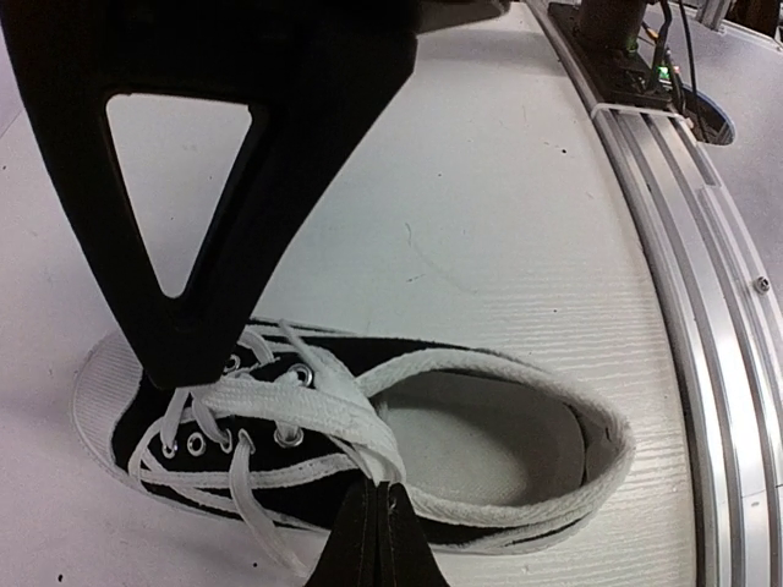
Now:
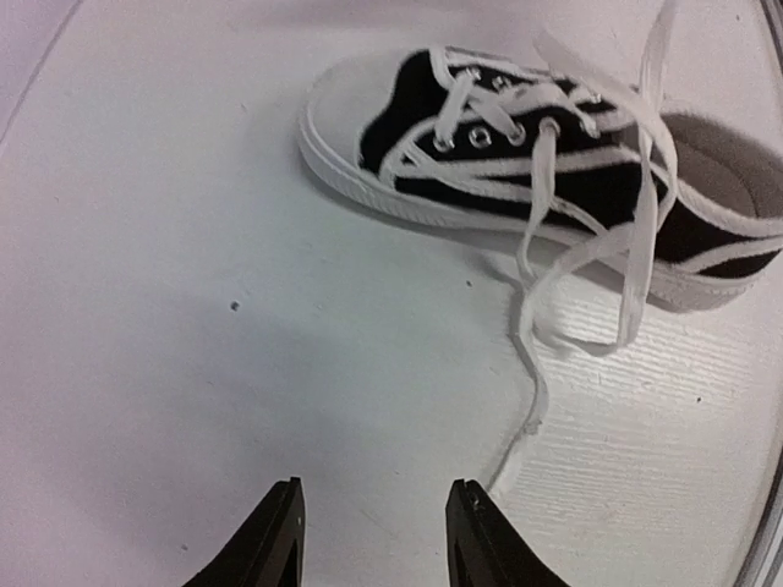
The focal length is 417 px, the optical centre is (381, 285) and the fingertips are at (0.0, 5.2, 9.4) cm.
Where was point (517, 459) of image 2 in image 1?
out of view
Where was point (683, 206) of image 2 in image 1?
[419, 515]
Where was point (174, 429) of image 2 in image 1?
out of view
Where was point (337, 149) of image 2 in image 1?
[94, 443]
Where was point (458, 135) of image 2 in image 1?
[178, 442]
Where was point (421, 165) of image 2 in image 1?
[155, 472]
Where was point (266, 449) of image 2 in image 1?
out of view
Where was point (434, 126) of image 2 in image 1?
[160, 431]
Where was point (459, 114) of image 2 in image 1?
[180, 416]
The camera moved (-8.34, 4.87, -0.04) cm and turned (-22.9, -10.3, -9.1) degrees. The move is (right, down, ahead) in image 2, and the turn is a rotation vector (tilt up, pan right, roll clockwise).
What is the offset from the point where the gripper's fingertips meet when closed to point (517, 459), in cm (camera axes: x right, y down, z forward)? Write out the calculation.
Match in image 1: out of view, so can't triangulate
Estimated depth: about 18.1 cm
Right of the camera: about 6.5 cm
Down from the camera: about 8.3 cm
Offset = (right, down, depth) - fingertips = (6.5, 8.3, 18.1) - (0.0, 5.2, 9.4) = (6.5, 3.1, 8.7) cm
Would closing now pinch that exact spot? no
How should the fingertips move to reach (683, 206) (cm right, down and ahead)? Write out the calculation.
Match in image 1: (419, 515)
Lens distortion: too large to triangulate
Estimated depth: about 11.8 cm
Right of the camera: about 10.6 cm
Down from the camera: about -2.8 cm
Offset = (right, down, depth) - fingertips = (10.6, -2.8, 11.8) - (0.0, 5.2, 9.4) = (10.6, -8.0, 2.4) cm
Would closing now pinch that exact spot? no
